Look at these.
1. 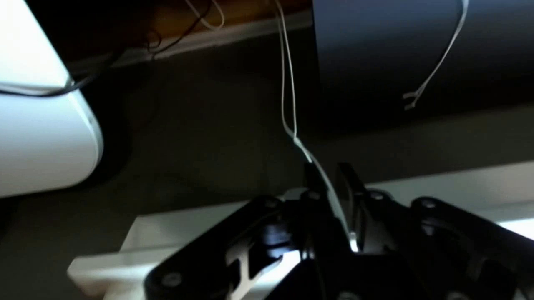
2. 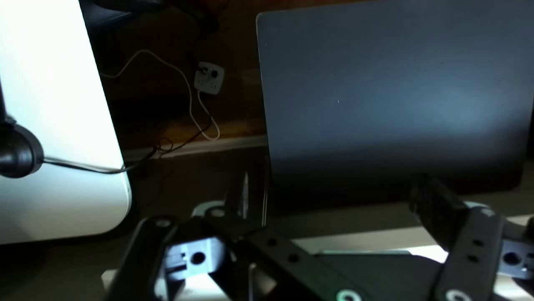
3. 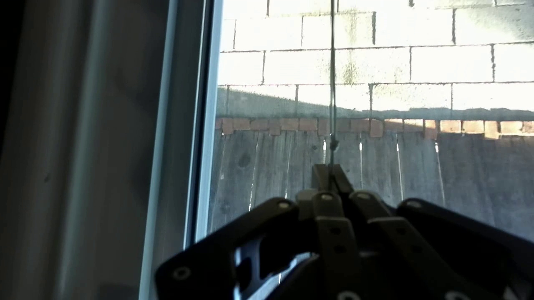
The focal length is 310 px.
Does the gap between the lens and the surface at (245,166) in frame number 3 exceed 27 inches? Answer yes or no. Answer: yes
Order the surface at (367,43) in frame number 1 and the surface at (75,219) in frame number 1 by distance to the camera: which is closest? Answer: the surface at (367,43) in frame number 1
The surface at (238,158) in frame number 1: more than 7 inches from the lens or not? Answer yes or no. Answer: yes
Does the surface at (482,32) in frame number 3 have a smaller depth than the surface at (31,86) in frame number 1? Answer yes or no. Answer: no
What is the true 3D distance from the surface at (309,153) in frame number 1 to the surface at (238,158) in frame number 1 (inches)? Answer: approx. 4.1 inches
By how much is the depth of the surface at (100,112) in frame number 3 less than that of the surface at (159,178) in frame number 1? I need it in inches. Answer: 9.2 inches
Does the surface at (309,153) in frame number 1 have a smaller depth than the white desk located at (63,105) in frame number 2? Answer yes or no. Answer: yes
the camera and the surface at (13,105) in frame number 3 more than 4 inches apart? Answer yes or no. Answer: yes
